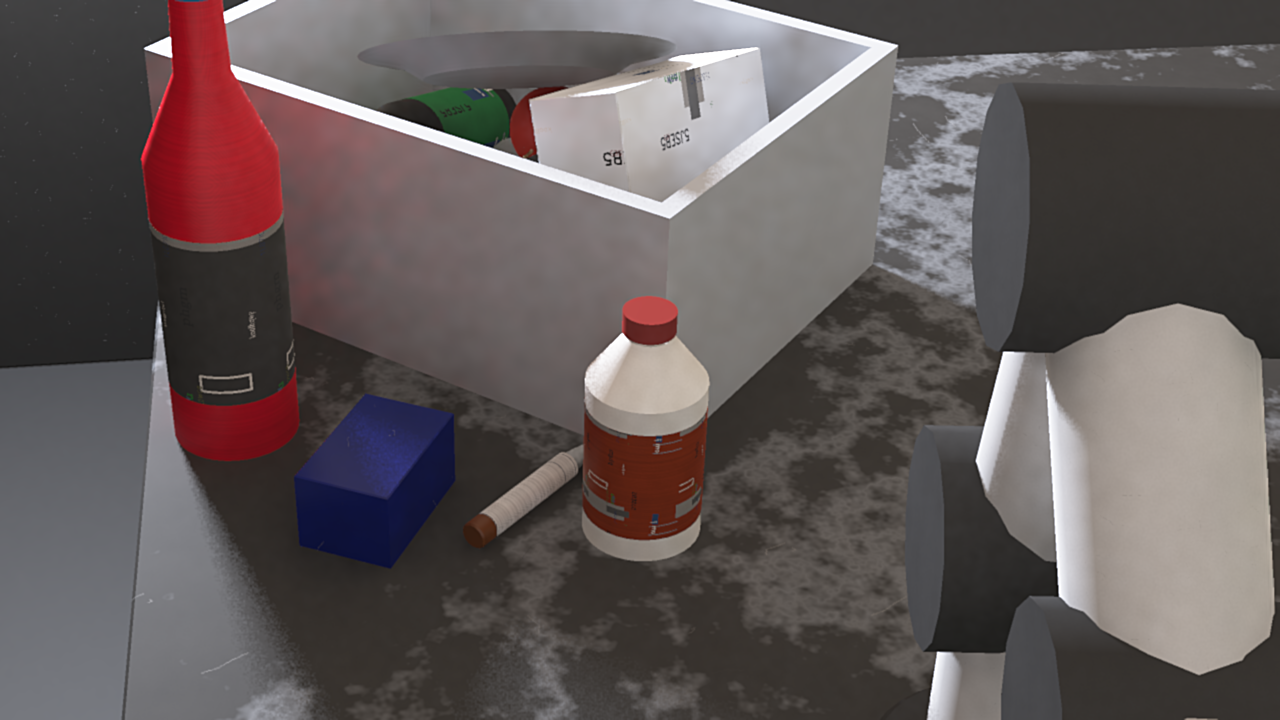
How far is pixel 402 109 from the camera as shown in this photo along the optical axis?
1.363 m

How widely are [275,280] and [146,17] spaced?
1.509 m

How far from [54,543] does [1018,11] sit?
2.443m

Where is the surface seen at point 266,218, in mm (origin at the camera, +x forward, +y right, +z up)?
(1067, -212, 80)

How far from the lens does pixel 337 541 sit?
3.467 ft

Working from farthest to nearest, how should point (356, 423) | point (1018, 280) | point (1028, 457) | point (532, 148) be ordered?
1. point (532, 148)
2. point (356, 423)
3. point (1028, 457)
4. point (1018, 280)

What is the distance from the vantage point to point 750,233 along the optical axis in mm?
1159

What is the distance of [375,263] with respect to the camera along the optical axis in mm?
1202

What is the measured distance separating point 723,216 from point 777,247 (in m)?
0.095

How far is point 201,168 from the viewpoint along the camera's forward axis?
40.71 inches

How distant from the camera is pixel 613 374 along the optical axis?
3.352 feet

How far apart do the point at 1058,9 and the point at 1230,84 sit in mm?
2454

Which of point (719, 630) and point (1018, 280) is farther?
point (719, 630)

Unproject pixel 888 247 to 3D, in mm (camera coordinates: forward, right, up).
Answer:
(1387, 183, 83)

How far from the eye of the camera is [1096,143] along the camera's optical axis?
638mm

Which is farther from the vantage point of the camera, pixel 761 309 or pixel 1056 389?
pixel 761 309

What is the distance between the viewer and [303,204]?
1213 millimetres

